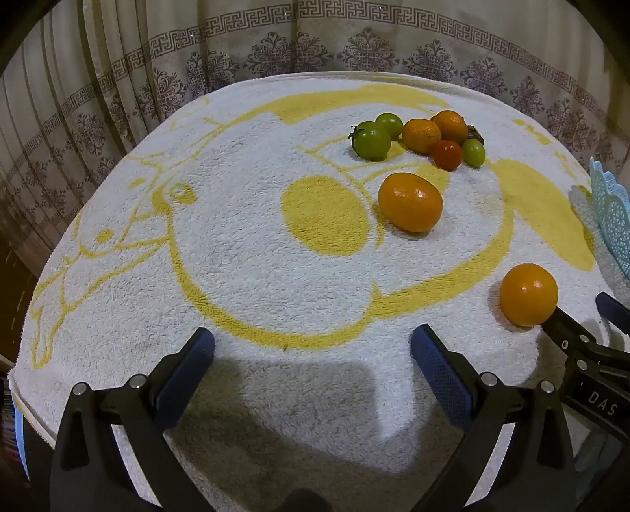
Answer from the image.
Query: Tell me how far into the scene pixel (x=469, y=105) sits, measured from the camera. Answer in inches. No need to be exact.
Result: 12 in
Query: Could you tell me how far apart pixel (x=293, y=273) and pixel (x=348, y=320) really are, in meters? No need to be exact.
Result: 0.04 m
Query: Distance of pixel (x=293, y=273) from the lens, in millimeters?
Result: 131 mm
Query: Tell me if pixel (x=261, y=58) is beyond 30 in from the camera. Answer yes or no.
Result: no
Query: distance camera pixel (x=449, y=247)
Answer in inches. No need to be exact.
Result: 5 in
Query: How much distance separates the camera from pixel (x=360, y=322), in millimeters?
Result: 114 mm
